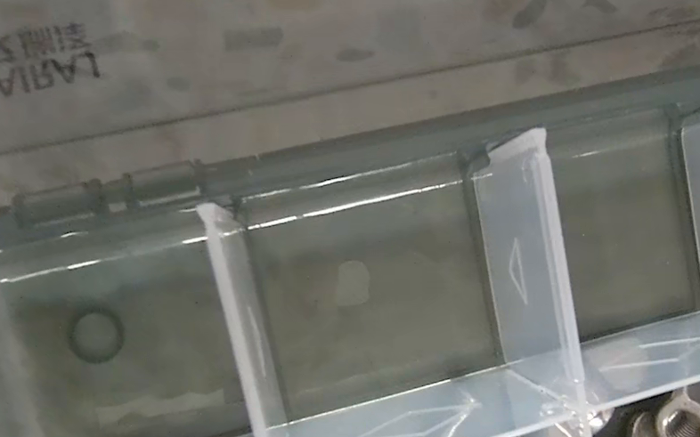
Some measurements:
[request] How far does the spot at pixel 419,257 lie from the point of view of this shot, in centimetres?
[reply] About 19.1 centimetres.
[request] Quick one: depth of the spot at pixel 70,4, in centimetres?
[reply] About 19.1 centimetres.
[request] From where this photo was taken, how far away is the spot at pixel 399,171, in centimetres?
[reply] About 19.3 centimetres.
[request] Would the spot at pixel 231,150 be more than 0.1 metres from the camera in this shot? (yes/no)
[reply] Yes.
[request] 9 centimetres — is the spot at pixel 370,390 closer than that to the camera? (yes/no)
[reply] No.
